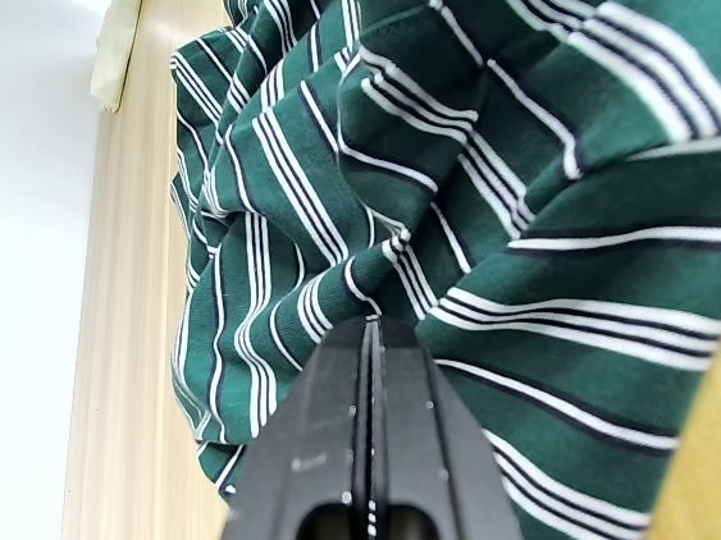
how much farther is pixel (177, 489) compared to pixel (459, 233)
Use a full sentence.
Pixel (177, 489) is more remote from the camera than pixel (459, 233) by 0.138 m.
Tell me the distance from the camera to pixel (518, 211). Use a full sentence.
The camera is separated from pixel (518, 211) by 0.091 m.
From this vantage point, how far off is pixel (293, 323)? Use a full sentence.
The z-distance from the camera to pixel (293, 323) is 0.128 m.
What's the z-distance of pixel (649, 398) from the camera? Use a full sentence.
From the lens, pixel (649, 398) is about 0.071 m away.
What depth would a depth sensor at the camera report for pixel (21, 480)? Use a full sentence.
As far as I can tell, pixel (21, 480) is 0.504 m from the camera.
